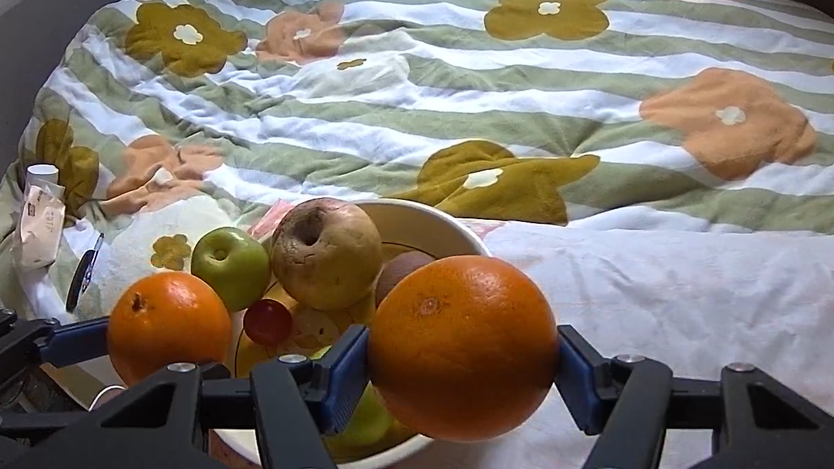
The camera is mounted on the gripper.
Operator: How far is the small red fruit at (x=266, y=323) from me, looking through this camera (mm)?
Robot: roughly 308 millimeters
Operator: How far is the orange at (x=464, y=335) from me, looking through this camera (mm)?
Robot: roughly 116 millimeters
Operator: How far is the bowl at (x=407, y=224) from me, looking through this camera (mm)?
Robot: roughly 349 millimeters
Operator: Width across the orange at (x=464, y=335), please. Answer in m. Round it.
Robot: roughly 0.05 meters
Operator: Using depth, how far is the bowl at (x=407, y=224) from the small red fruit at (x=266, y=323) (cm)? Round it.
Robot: roughly 12 centimeters
